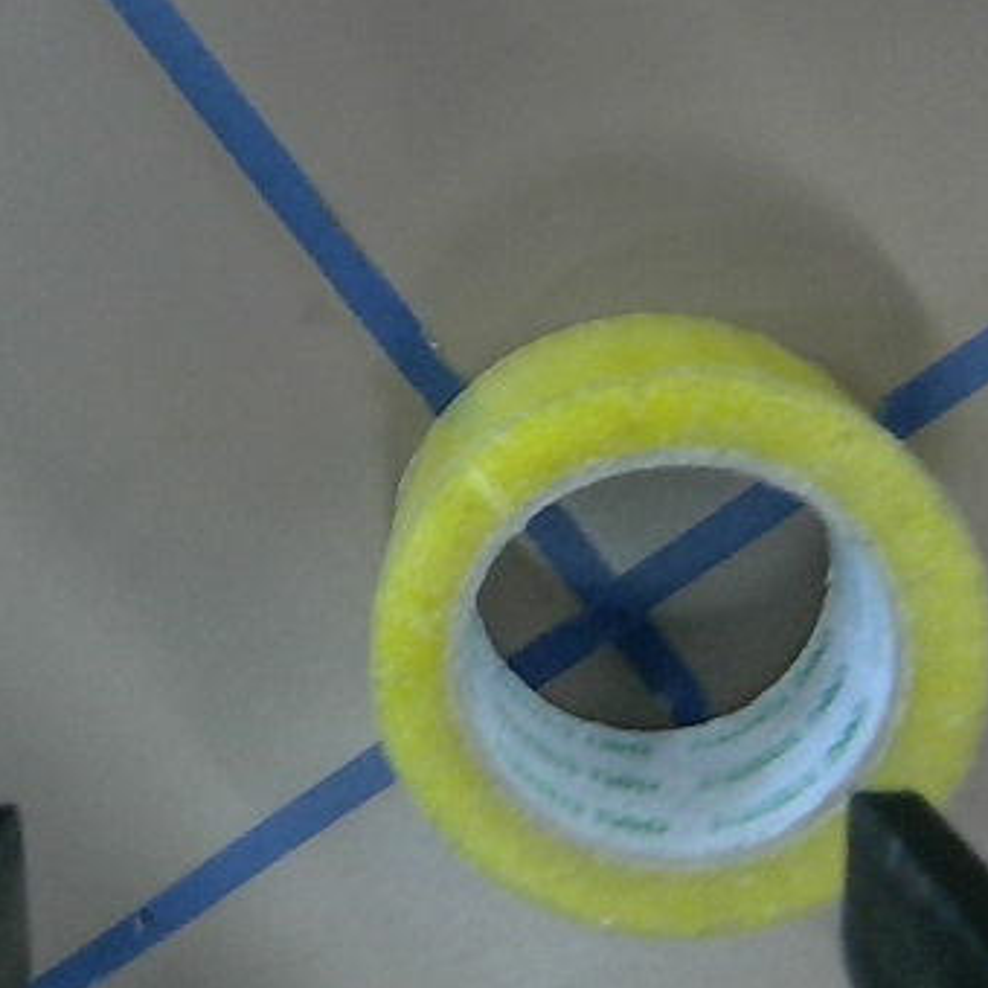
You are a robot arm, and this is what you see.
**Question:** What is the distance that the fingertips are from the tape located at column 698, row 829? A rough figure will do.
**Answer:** 14 cm

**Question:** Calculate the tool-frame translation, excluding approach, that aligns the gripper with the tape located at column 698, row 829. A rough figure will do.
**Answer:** right: 6 cm, down: 6 cm

